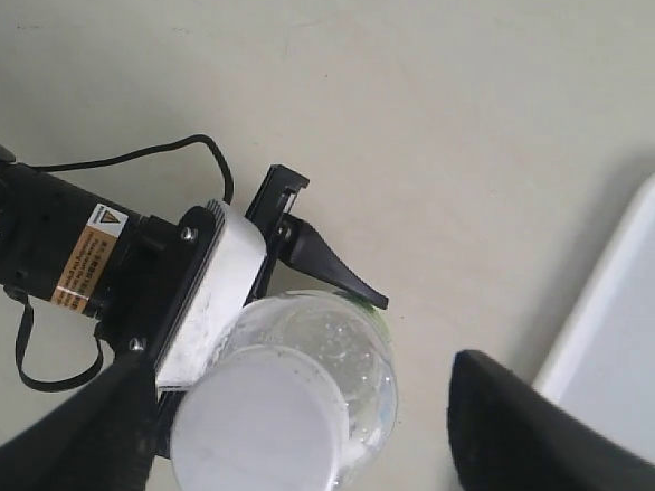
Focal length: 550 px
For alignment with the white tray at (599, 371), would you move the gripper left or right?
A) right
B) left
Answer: A)
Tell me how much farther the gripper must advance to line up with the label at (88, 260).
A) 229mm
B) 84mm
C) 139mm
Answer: C)
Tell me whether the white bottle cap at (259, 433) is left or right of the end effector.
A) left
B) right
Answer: A)
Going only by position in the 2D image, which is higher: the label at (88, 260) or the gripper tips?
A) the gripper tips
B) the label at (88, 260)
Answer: B)
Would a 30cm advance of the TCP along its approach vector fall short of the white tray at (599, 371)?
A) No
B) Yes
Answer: A)
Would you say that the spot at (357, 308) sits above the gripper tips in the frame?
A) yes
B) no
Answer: A)
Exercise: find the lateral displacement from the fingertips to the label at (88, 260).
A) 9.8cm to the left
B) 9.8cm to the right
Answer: A)
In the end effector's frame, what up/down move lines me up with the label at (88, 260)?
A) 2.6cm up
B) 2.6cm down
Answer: B)
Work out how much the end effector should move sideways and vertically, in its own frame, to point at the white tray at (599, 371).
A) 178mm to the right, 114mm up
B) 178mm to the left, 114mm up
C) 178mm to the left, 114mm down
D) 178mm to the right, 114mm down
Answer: D)
